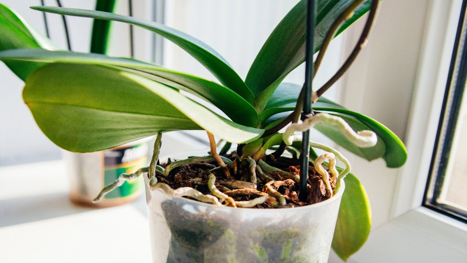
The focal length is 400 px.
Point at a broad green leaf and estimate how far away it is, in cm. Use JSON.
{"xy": [114, 108], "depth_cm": 24.8}
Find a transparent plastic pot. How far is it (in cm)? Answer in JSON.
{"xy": [238, 230], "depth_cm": 25.5}
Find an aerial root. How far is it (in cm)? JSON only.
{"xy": [335, 121], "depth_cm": 22.8}
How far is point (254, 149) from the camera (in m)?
0.32
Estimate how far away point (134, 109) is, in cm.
25.2
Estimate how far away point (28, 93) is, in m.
0.22
